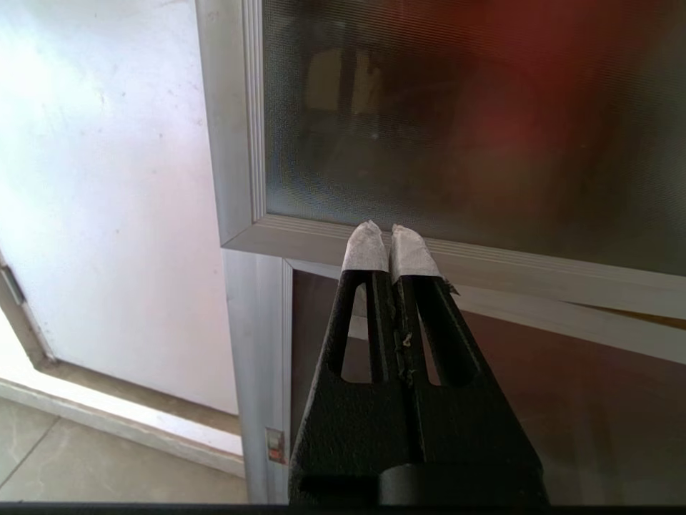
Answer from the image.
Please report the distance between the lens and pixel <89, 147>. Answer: 68.7 centimetres.
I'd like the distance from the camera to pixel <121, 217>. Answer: The depth is 75.5 centimetres.
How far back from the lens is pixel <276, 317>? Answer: Roughly 45.8 centimetres.
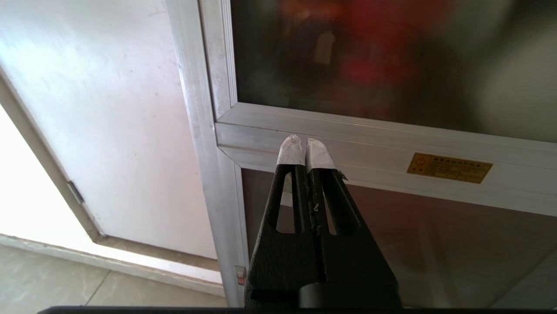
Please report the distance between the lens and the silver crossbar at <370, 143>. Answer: 34.4 centimetres.
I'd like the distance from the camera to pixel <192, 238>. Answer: The depth is 98.6 centimetres.
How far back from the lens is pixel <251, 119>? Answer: Roughly 36.2 centimetres.
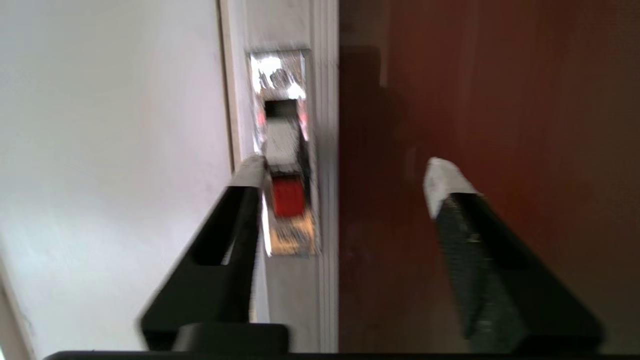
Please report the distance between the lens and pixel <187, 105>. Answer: 45.0 centimetres.
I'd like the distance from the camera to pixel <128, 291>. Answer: The depth is 56.9 centimetres.
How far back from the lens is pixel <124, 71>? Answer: Roughly 45.2 centimetres.
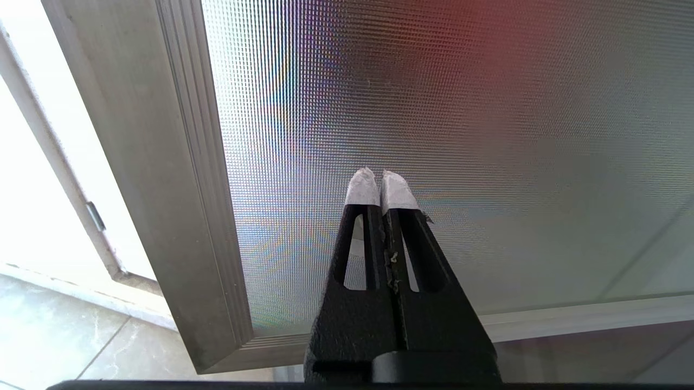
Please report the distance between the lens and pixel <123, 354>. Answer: 110.1 centimetres.
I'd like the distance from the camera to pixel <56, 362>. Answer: The depth is 106.7 centimetres.
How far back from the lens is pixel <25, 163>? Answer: Roughly 85.1 centimetres.
